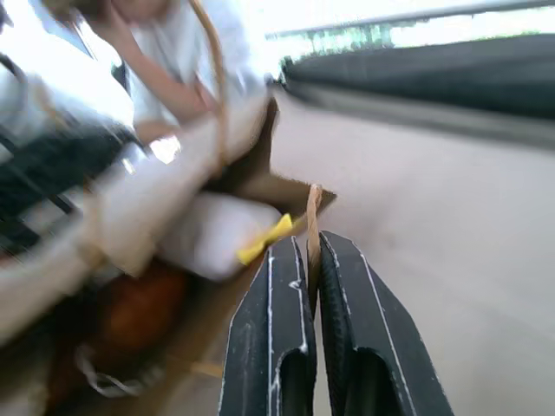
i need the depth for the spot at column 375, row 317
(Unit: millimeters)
The scene depth at the spot at column 375, row 317 is 62 mm.
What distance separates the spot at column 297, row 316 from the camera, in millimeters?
The spot at column 297, row 316 has a depth from the camera of 61 mm.
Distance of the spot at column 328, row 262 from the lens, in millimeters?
The spot at column 328, row 262 lies at roughly 78 mm from the camera.
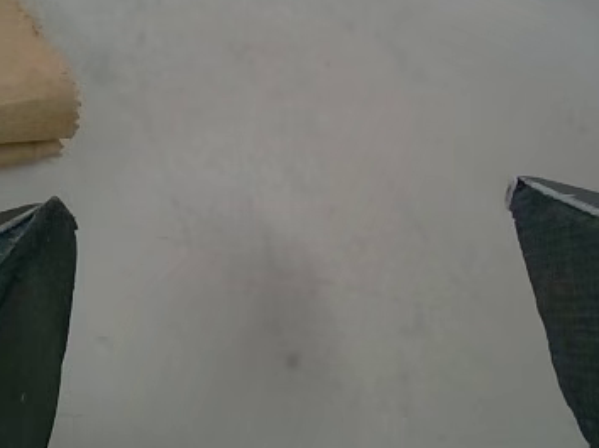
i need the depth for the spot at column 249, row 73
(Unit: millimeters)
The scene depth at the spot at column 249, row 73 is 166 mm.
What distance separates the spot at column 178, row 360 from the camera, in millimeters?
The spot at column 178, row 360 has a depth from the camera of 124 mm.
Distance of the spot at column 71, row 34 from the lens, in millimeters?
The spot at column 71, row 34 lies at roughly 148 mm from the camera.
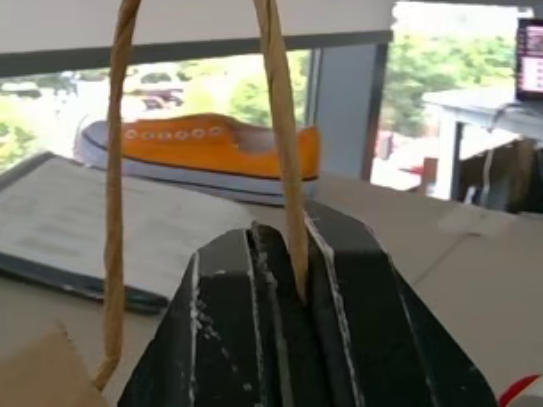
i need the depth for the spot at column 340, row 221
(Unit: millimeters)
The scene depth at the spot at column 340, row 221 is 84 mm.
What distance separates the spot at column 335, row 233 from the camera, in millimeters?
The spot at column 335, row 233 has a depth from the camera of 80 mm.
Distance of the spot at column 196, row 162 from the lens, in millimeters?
The spot at column 196, row 162 lies at roughly 769 mm from the camera.
